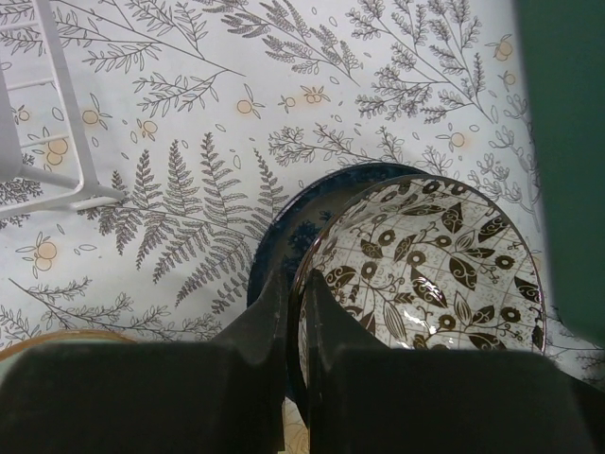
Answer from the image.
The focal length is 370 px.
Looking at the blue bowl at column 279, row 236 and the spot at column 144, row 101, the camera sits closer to the blue bowl at column 279, row 236.
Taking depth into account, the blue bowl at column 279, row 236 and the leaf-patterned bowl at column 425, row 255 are 7.4 cm apart.
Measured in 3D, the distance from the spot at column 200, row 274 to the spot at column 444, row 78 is 19.3 cm.
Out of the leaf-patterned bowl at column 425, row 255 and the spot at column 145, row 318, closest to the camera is the leaf-patterned bowl at column 425, row 255.
